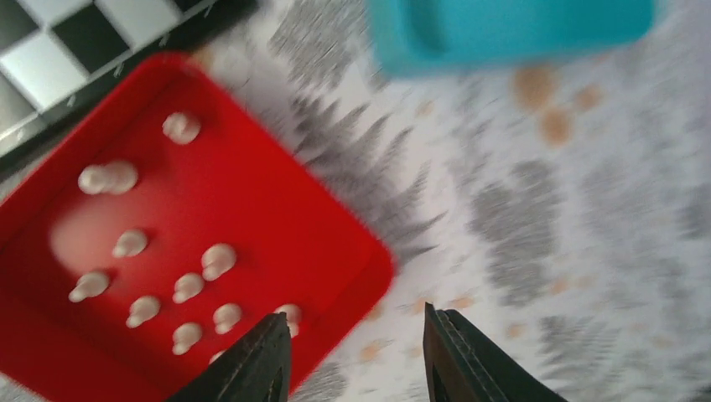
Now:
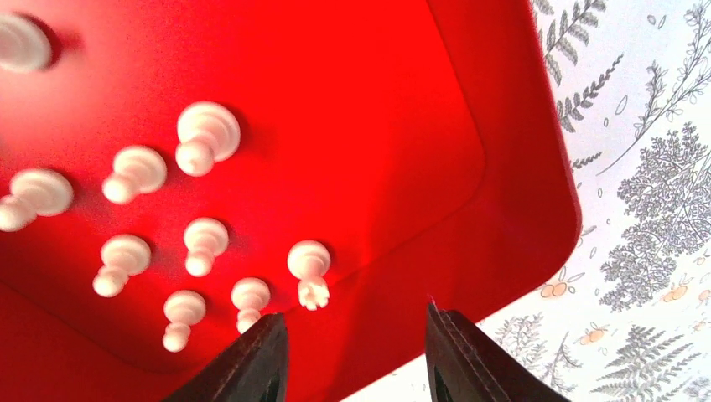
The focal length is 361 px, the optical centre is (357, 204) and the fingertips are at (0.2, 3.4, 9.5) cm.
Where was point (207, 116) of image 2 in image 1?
[217, 251]
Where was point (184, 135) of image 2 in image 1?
[205, 263]
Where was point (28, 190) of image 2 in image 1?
[139, 307]
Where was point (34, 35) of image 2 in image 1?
[141, 235]
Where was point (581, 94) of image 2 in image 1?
[412, 186]
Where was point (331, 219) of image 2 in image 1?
[295, 288]
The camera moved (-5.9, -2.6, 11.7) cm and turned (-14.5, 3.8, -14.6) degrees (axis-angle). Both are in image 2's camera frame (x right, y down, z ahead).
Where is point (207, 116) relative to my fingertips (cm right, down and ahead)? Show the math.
In image 1: (217, 251)
Lens distortion: small
Without the rotation = (217, 251) rotated by (14.5, -3.8, 14.6) degrees = (191, 118)
Parallax in x = 191 - 207 = -16 px
Pixels from centre = 191 - 357 = -166 px
Depth = (focal length · move right - pixels from centre · move ahead) / parallax = (361 · (-5.9) - (-166) · 11.7) / (-16) = (-2129.9 - (-1942.2)) / (-16) = -187.7 / (-16) = 11.7 cm
Right of the camera = (x - centre x) · depth / focal length = (207 - 357) · 11.7 / 361 = -4.9 cm
Down from the camera = (y - centre y) · depth / focal length = (116 - 204) · 11.7 / 361 = -2.9 cm
Offset = (right, down, depth) - fingertips = (-4.9, -2.9, 11.7) - (0.2, 3.4, 9.5) = (-5.1, -6.3, 2.2) cm
Between the fingers? no
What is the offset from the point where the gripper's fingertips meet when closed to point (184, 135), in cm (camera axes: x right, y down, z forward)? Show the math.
In image 1: (205, 263)
Lens distortion: small
Without the rotation = (205, 263) rotated by (14.5, -3.8, 14.6) degrees = (177, 128)
Parallax in x = 177 - 184 = -7 px, too small to triangulate
Estimated depth ≈ 11.5 cm
Right of the camera = (x - centre x) · depth / focal length = (184 - 357) · 11.5 / 361 = -5.5 cm
Down from the camera = (y - centre y) · depth / focal length = (135 - 204) · 11.5 / 361 = -2.2 cm
Offset = (right, down, depth) - fingertips = (-5.5, -2.2, 11.5) - (0.2, 3.4, 9.5) = (-5.7, -5.6, 2.0) cm
Between the fingers? no
